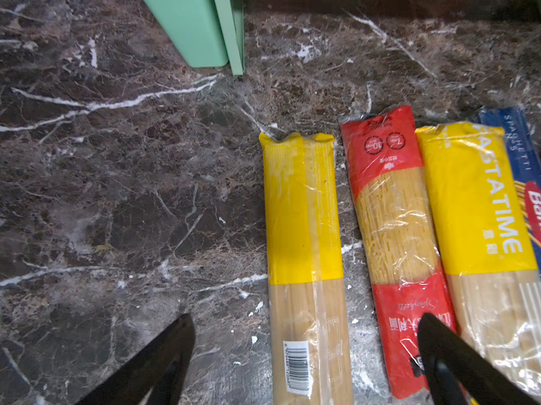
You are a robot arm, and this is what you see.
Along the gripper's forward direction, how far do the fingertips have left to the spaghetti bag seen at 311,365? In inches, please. About 2.2 in
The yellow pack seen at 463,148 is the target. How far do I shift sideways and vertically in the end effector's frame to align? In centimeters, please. 16.8 cm right / 2.3 cm up
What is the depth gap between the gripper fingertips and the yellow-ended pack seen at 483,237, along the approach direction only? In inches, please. About 4.6 in
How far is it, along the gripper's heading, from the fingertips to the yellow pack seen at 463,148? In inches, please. About 6.6 in
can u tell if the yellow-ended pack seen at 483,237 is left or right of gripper Right
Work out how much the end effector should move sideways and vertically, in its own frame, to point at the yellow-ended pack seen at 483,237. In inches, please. 6.9 in right / 1.8 in down
